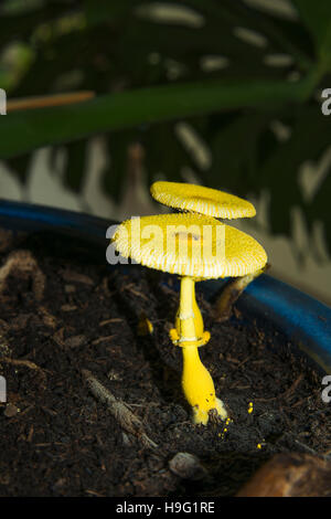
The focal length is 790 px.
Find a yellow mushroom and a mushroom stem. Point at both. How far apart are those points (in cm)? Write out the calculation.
Yellow mushroom: at (191, 264), depth ≈ 23.5 cm
Mushroom stem: at (191, 358), depth ≈ 26.9 cm
Difference in the image plane ≈ 3.2 cm
Depth difference = 26.9 - 23.5 = 3.4 cm
Total distance = √(difference in the image plane² + depth difference²) = √(3.2² + 3.4²) = 4.7 cm
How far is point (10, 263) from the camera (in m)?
0.344
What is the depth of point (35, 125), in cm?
30.0
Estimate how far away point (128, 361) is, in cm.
30.7
